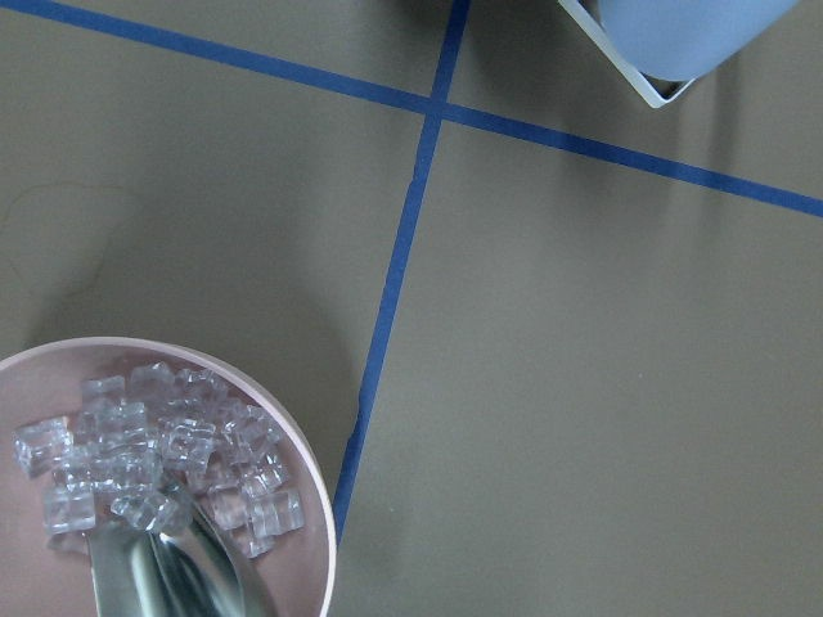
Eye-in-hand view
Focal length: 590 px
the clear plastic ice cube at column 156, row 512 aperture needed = 2.1 cm
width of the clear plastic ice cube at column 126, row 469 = 2.5 cm
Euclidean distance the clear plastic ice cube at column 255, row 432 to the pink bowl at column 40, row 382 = 11.5 cm
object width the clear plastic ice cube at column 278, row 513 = 3.1 cm
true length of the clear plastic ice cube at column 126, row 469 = 3.8 cm
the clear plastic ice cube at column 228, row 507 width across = 2.0 cm
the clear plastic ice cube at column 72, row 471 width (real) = 1.9 cm
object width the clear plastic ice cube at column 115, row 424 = 2.8 cm
